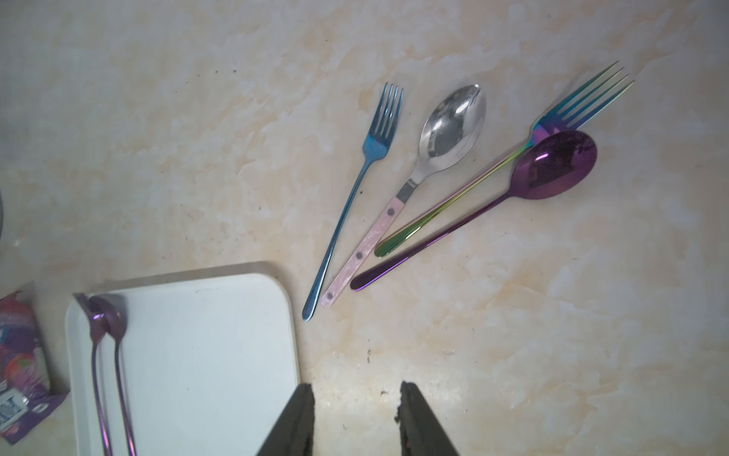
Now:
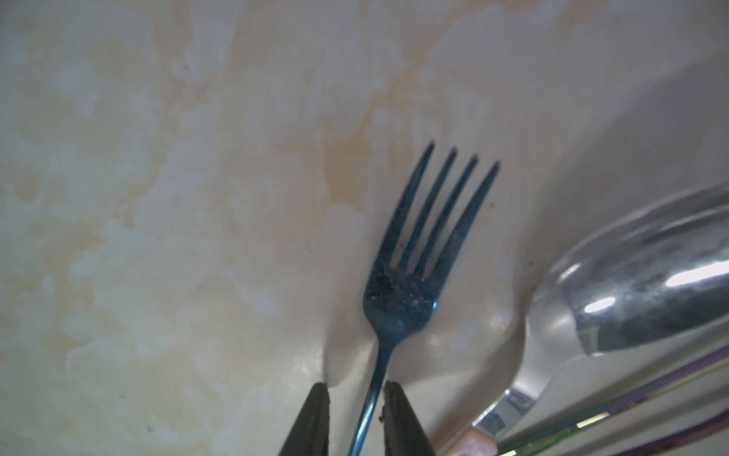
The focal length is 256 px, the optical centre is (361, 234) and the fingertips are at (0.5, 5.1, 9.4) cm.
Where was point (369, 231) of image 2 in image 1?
[369, 119]
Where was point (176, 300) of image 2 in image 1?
[294, 144]
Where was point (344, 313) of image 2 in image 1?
[355, 152]
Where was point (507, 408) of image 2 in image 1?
[406, 187]
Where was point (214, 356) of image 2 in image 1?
[300, 170]
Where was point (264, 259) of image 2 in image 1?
[331, 129]
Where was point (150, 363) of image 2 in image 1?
[274, 172]
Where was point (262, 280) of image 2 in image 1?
[328, 137]
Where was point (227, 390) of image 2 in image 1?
[300, 188]
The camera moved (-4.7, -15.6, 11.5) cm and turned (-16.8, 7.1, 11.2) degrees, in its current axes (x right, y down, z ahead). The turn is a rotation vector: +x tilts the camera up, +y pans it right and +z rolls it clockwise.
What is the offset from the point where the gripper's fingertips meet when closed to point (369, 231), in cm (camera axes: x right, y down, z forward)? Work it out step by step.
Same point in image 1: (369, 119)
Lens distortion: small, but non-square pixels can throw off triangulation
Depth ≈ 8.0 cm
Right of the camera = (x - centre x) * depth / focal length = (369 - 361) * 8.0 / 256 = 0.2 cm
Down from the camera = (y - centre y) * depth / focal length = (231 - 234) * 8.0 / 256 = -0.1 cm
Offset = (right, down, depth) - fingertips = (0.2, -0.1, 8.0) - (0.5, 5.1, 9.4) = (-0.3, -5.2, -1.4) cm
Would closing now pinch that exact spot? no
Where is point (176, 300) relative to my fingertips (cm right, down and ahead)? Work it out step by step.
Same point in image 1: (294, 144)
Lens distortion: small, but non-square pixels can throw off triangulation
Depth ≈ 9.4 cm
Right of the camera = (x - centre x) * depth / focal length = (176 - 361) * 9.4 / 256 = -6.8 cm
Down from the camera = (y - centre y) * depth / focal length = (300 - 234) * 9.4 / 256 = 2.4 cm
Offset = (right, down, depth) - fingertips = (-6.8, 2.4, 9.4) - (0.5, 5.1, 9.4) = (-7.3, -2.7, 0.0) cm
Would closing now pinch that exact spot? no
